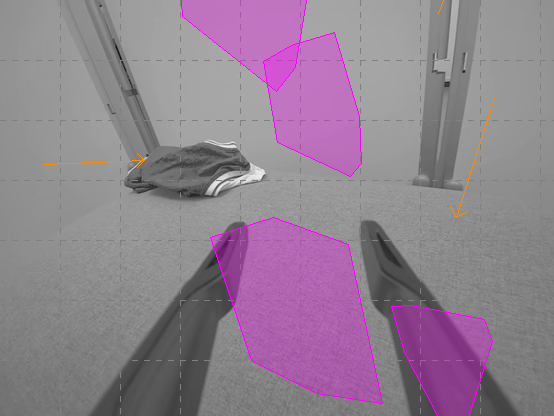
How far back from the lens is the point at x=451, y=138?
0.589 meters

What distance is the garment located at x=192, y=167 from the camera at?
0.504 meters

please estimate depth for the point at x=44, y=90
0.858 meters

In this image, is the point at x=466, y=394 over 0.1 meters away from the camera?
no

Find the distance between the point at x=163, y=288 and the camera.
0.298 meters

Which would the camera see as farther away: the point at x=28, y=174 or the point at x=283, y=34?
the point at x=28, y=174

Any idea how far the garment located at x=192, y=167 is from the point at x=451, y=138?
0.535 meters

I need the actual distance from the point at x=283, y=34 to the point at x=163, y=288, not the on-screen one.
0.641 meters

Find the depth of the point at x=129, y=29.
0.935 meters

